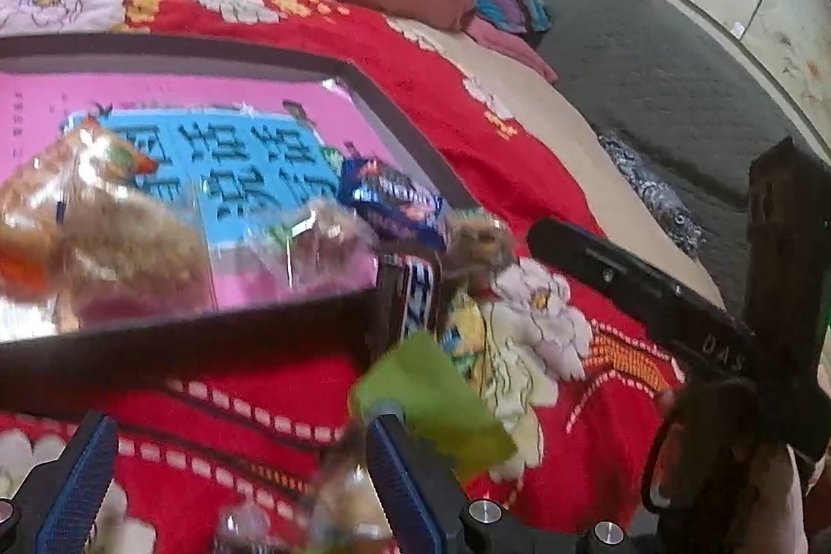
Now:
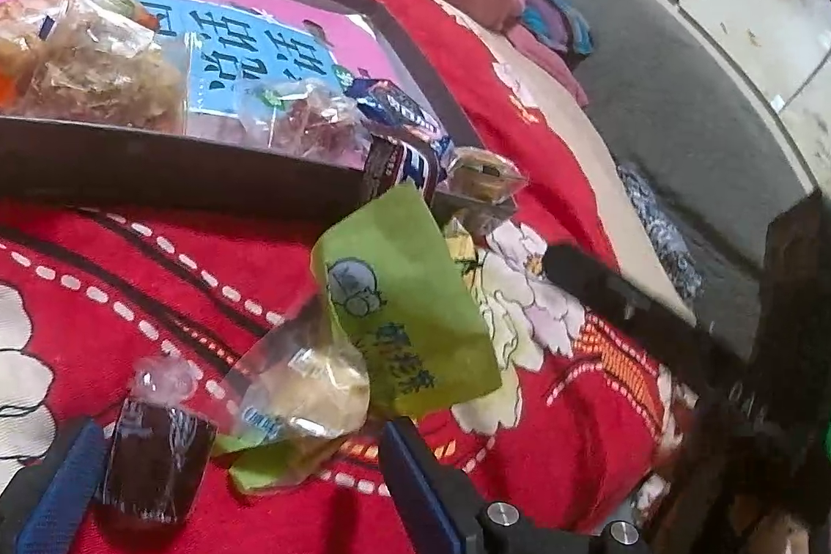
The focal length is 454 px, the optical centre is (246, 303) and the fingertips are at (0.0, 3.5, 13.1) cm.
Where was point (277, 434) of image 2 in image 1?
[344, 542]
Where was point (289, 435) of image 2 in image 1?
[354, 541]
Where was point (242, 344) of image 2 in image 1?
[301, 468]
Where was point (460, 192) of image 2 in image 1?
[461, 264]
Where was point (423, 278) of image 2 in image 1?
[440, 399]
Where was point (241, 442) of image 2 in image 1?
[315, 553]
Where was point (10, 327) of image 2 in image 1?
[109, 503]
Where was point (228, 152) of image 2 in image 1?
[260, 313]
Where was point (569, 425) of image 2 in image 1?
[590, 443]
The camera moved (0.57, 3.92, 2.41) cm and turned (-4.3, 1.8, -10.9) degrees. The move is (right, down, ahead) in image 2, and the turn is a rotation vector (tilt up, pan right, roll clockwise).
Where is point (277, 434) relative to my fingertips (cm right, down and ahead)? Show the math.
In image 1: (344, 542)
Lens distortion: too large to triangulate
Estimated depth ≈ 12.0 cm
Right of the camera = (x - centre x) × depth / focal length = (277 - 246) × 12.0 / 454 = 0.8 cm
Down from the camera = (y - centre y) × depth / focal length = (434 - 303) × 12.0 / 454 = 3.5 cm
From the fingertips = (right, down, depth) - fingertips = (0.8, 3.5, 12.0) - (0.0, 3.5, 13.1) = (0.8, 0.0, -1.1) cm
Would the fingertips close on that exact spot? yes
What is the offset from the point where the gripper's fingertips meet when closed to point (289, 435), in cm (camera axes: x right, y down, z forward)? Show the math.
In image 1: (354, 541)
Lens distortion: too large to triangulate
Estimated depth ≈ 11.9 cm
Right of the camera ≈ 1.2 cm
Down from the camera ≈ 3.6 cm
From the fingertips = (right, down, depth) - fingertips = (1.2, 3.6, 11.9) - (0.0, 3.5, 13.1) = (1.2, 0.1, -1.2) cm
Would the fingertips close on that exact spot? yes
